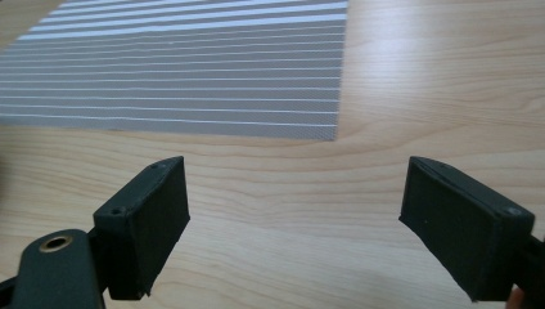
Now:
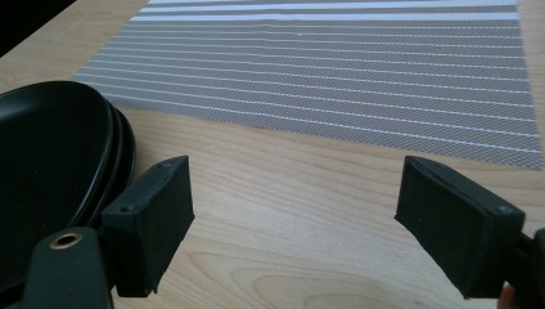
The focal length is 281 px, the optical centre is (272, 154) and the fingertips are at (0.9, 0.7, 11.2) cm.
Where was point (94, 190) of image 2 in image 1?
out of view
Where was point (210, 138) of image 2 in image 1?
[69, 145]
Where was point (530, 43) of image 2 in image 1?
[351, 38]
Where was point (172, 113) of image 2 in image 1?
[38, 126]
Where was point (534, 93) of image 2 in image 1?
[344, 78]
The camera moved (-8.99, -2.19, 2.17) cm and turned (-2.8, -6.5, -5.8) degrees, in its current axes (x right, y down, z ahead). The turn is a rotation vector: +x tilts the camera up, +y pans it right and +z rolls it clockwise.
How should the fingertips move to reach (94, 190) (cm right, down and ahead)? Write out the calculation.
In image 1: out of view, so can't triangulate
Depth ~ 16.1 cm
Right of the camera = (x - centre x) * depth / focal length = (94 - 272) * 16.1 / 281 = -10.2 cm
Down from the camera = (y - centre y) * depth / focal length = (190 - 154) * 16.1 / 281 = 2.1 cm
Offset = (right, down, depth) - fingertips = (-10.2, 2.1, 16.1) - (0.9, 0.7, 11.2) = (-11.1, 1.4, 4.9) cm
Is that point where the fingertips would close? no
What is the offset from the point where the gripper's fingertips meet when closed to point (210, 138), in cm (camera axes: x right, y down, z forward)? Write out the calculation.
In image 1: (69, 145)
Lens distortion: small
Corrected for the turn = (69, 145) rotated by (2.8, 6.5, 5.8) degrees = (116, 115)
Shift in x = 116 - 210 = -94 px
Pixels from centre = 116 - 272 = -156 px
Depth = (focal length * move right - pixels from centre * move ahead) / shift = (281 * (-8.99) - (-156) * 2.17) / (-94) = (-2526.19 - (-338.52)) / (-94) = -2187.67 / (-94) = 23.3 cm
Right of the camera = (x - centre x) * depth / focal length = (210 - 272) * 23.3 / 281 = -5.1 cm
Down from the camera = (y - centre y) * depth / focal length = (138 - 154) * 23.3 / 281 = -1.3 cm
Offset = (right, down, depth) - fingertips = (-5.1, -1.3, 23.3) - (0.9, 0.7, 11.2) = (-6.0, -2.0, 12.1) cm
Is that point where the fingertips would close? no
